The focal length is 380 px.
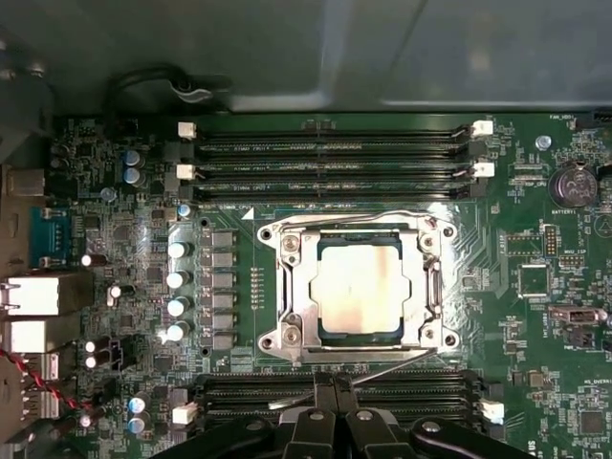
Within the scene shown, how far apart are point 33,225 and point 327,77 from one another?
6.20 inches

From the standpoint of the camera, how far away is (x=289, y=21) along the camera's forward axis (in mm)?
125

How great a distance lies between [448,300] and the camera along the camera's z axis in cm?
19.6

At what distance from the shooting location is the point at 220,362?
0.194 metres

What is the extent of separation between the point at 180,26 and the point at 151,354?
0.501 feet

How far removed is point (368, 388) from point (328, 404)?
0.255ft

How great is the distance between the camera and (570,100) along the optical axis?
0.190m

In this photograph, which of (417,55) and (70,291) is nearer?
(417,55)

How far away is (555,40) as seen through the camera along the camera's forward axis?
133 mm

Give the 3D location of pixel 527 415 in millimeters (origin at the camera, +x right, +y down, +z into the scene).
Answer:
(116, 94, 195)

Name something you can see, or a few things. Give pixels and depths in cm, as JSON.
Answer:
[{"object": "cpu cover", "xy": [293, 286], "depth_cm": 19.0}, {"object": "thin locking lever", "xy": [349, 217], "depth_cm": 19.5}]

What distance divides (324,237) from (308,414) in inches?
3.85

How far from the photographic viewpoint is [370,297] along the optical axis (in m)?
0.187

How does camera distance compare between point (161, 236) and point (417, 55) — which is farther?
point (161, 236)

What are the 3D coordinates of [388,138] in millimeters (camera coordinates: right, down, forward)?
(43, -50, 196)

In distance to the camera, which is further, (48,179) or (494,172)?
(494,172)

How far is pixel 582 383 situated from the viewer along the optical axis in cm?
19.6

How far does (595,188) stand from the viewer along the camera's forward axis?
192 millimetres
